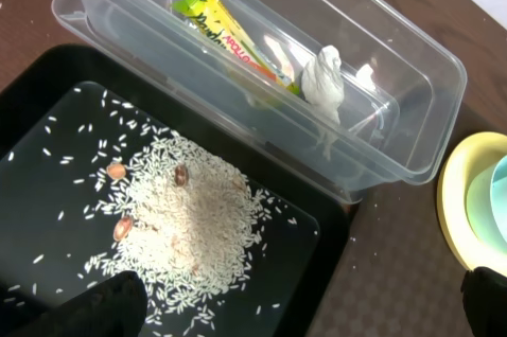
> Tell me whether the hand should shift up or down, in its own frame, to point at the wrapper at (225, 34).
up
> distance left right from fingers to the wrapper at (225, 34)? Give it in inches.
left 2.8 in
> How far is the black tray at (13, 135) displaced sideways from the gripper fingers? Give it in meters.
left 0.214 m
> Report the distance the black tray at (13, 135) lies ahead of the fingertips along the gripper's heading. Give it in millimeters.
roughly 166 mm
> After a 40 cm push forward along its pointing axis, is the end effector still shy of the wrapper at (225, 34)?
no
